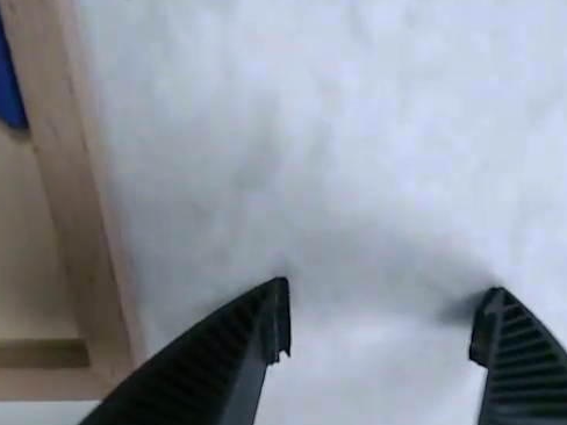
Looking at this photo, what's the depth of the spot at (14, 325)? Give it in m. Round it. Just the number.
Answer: 0.13
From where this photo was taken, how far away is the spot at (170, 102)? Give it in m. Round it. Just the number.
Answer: 0.11
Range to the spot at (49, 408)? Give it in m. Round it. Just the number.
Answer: 0.14
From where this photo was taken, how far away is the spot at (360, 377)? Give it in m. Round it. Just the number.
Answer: 0.13
